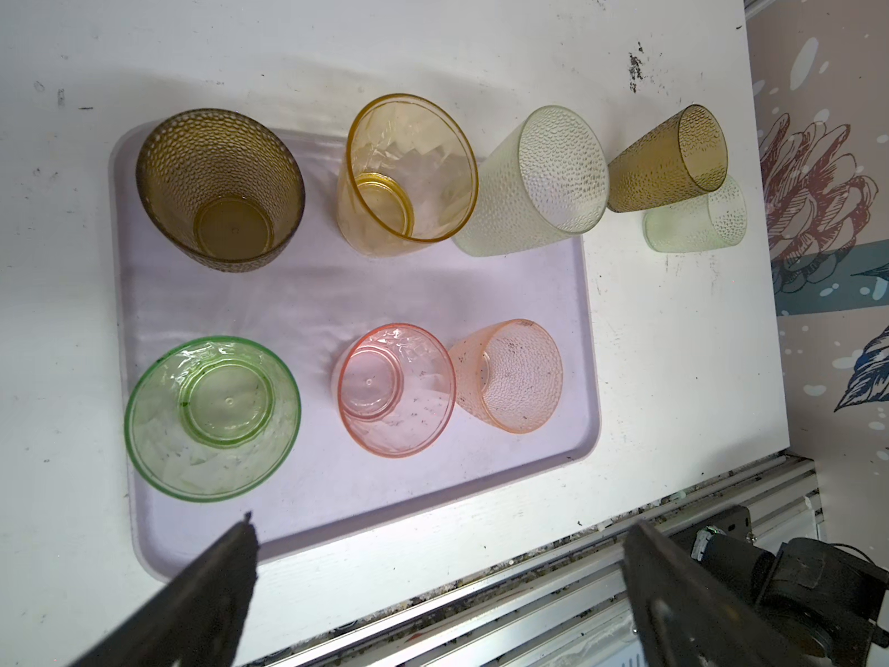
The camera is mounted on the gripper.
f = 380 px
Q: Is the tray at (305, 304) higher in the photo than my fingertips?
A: Yes.
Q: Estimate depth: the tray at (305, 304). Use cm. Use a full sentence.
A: Measured from the camera, the tray at (305, 304) is 27.6 centimetres away.
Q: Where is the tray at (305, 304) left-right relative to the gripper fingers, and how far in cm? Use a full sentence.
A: Laterally, the tray at (305, 304) lies away from the gripper tips by 9.5 centimetres left.
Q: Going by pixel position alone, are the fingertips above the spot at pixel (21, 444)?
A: No.
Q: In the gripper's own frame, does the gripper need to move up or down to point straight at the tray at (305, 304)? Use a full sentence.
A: To aim directly at the tray at (305, 304), the end effector must shift, in its own frame, down.
